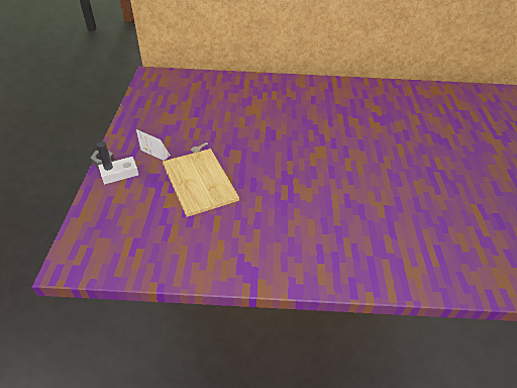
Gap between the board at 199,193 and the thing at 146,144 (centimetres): 1.1 cm
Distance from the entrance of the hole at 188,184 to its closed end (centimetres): 0.5 cm
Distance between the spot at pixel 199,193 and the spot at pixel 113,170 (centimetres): 18.0 cm
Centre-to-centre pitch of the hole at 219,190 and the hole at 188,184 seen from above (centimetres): 6.4 cm
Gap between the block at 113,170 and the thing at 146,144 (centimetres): 4.2 cm
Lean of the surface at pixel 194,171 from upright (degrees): 90°
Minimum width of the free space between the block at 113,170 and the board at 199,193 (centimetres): 5.4 cm
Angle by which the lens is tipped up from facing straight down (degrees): 44°
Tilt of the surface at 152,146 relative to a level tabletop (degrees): 90°
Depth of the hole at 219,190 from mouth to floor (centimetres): 0.5 cm
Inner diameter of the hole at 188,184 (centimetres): 3.2 cm
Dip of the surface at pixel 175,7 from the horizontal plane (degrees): 90°
